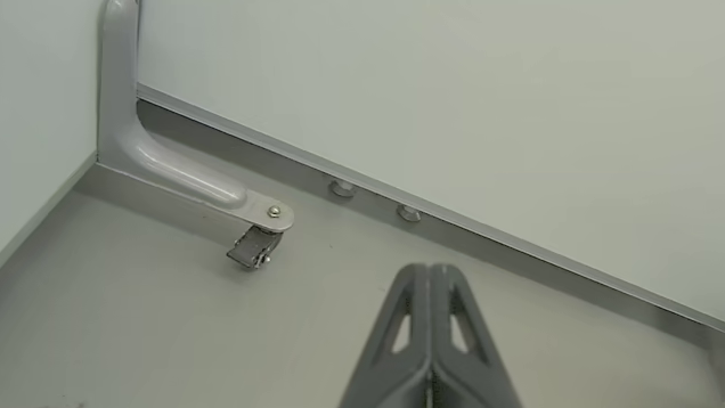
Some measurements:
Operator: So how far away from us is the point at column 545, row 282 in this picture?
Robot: That's 0.835 metres.
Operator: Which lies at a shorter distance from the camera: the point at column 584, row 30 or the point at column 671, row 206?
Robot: The point at column 584, row 30, by the look of it.
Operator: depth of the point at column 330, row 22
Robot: Approximately 0.614 metres.
